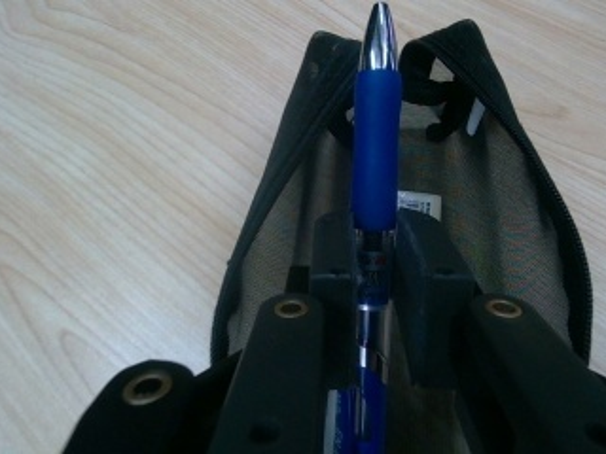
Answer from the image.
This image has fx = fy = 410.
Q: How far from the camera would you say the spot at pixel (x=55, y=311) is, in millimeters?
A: ~191 millimeters
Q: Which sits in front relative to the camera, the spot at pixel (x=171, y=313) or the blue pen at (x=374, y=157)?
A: The blue pen at (x=374, y=157)
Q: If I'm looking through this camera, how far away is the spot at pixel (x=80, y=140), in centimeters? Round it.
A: ~22 centimeters
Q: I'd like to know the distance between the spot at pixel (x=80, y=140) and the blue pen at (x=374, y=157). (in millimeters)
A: ~188 millimeters
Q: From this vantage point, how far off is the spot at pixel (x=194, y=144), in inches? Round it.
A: ~8 inches
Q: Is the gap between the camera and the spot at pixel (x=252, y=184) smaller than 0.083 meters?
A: No
